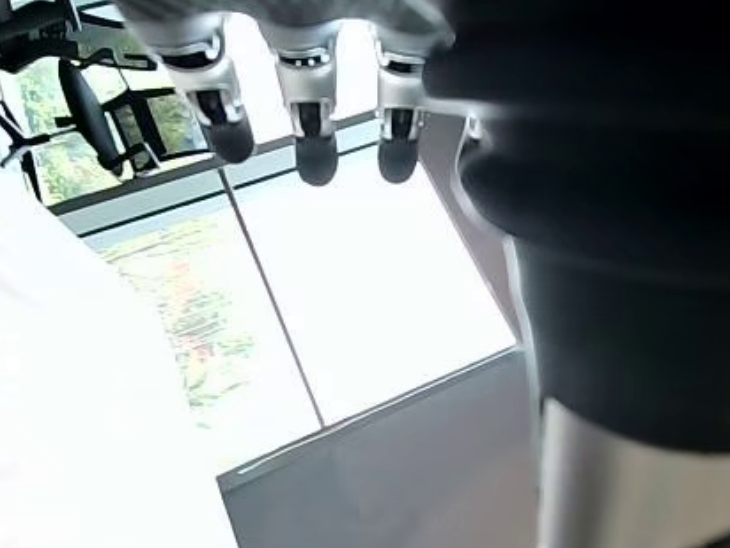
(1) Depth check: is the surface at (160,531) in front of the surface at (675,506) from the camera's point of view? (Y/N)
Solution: N.
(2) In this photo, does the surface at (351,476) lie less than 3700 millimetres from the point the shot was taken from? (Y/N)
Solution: Y.
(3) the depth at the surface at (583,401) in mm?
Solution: 61
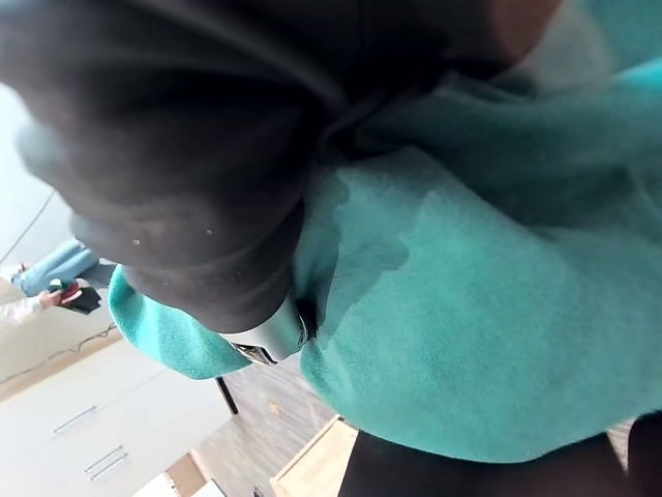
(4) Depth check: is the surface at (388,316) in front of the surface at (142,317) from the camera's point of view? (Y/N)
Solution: Y.
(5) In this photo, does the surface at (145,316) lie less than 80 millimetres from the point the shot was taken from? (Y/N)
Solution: N.
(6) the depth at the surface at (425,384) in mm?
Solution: 91
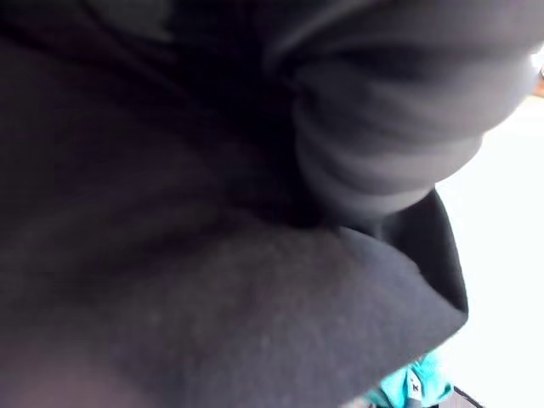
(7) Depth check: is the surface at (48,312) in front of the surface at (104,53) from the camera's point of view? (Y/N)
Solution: Y.
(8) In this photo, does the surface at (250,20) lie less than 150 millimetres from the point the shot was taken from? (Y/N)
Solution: Y.
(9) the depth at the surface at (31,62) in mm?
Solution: 82
